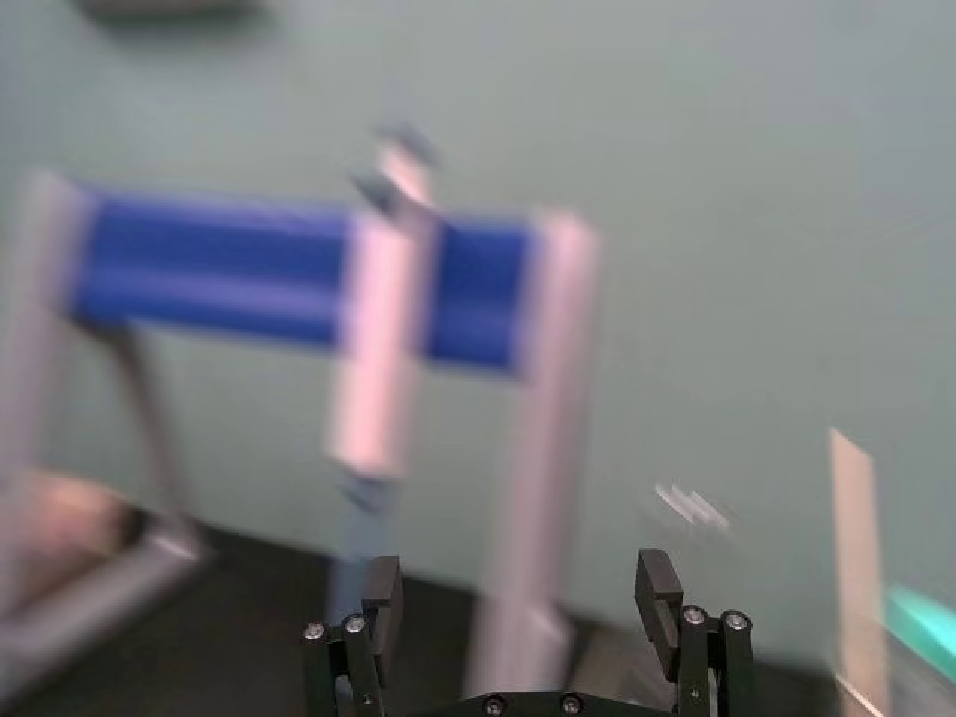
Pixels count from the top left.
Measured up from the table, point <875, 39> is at 444 mm.
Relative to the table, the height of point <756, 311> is 198 mm.
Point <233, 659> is 0 mm above the table.
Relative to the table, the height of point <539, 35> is 467 mm.
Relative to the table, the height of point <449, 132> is 374 mm.
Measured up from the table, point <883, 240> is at 274 mm.
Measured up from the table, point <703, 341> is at 163 mm.
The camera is 273 mm above the table.
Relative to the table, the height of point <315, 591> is 0 mm.
